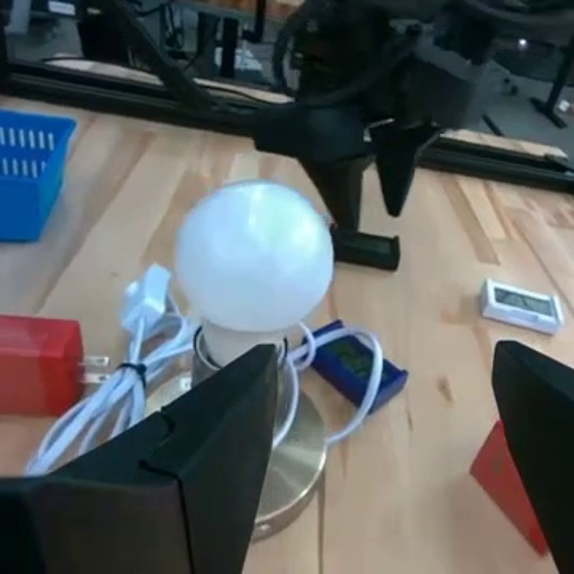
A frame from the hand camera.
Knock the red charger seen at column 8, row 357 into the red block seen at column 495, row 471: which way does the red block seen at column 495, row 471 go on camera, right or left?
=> right
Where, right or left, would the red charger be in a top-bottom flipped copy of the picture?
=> left
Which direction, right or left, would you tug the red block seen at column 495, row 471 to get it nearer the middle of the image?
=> left
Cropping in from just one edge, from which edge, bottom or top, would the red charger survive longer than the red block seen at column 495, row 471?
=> bottom
